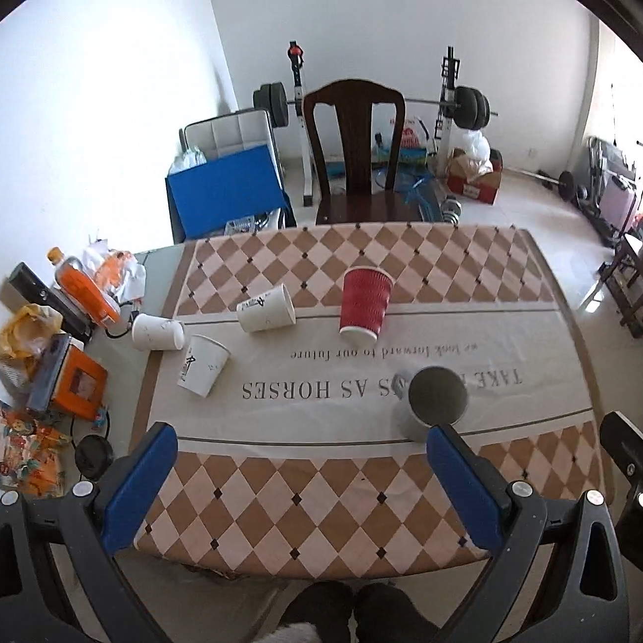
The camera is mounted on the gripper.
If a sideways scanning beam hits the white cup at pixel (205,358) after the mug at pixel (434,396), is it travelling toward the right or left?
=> Left.
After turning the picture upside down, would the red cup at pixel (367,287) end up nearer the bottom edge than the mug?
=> Yes.
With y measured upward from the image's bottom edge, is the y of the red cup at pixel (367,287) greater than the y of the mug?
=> Yes.
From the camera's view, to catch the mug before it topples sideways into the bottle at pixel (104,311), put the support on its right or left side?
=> Left.
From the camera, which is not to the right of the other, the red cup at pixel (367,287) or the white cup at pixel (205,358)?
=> The white cup.
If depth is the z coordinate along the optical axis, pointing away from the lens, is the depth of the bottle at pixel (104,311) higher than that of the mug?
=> Yes.
